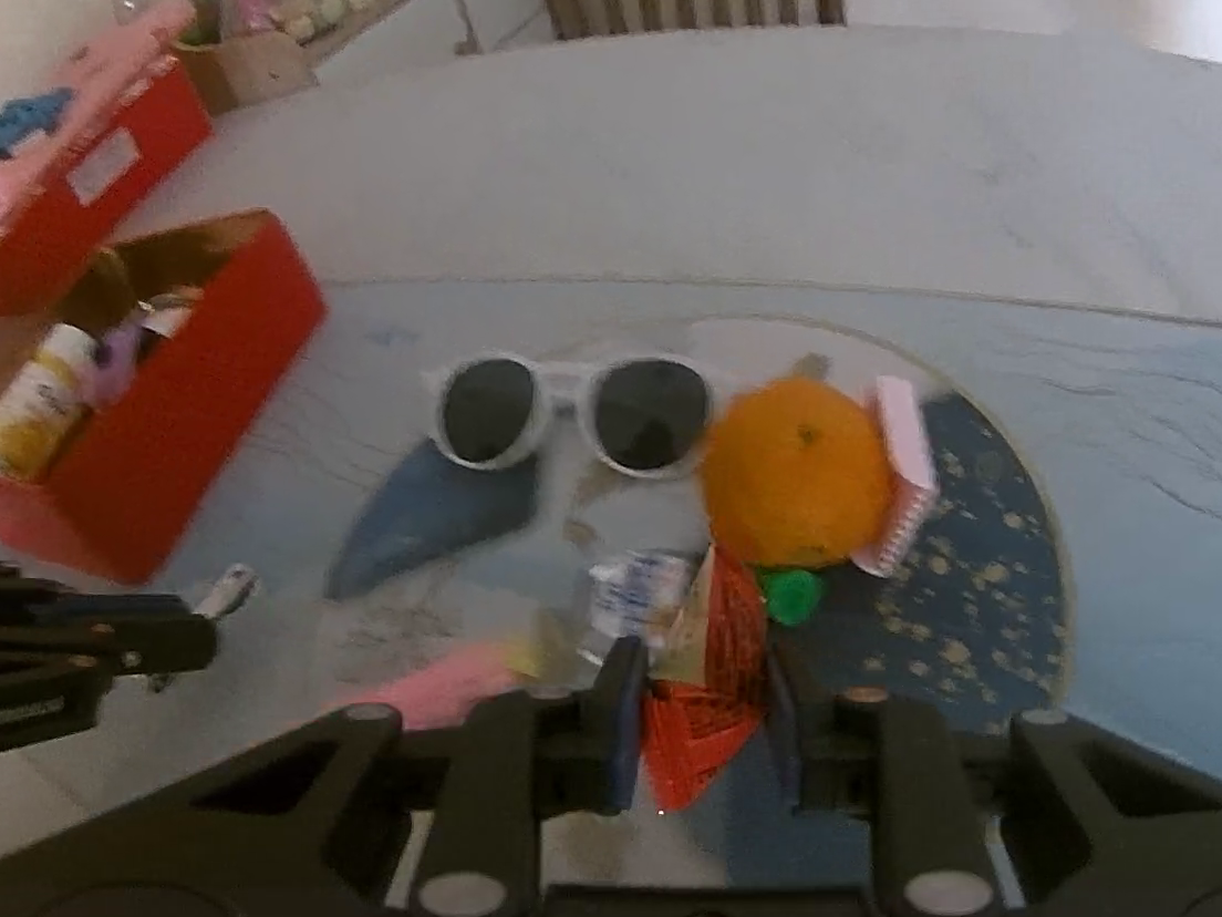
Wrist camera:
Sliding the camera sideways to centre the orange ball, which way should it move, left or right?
right

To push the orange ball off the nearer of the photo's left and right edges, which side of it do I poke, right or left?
left

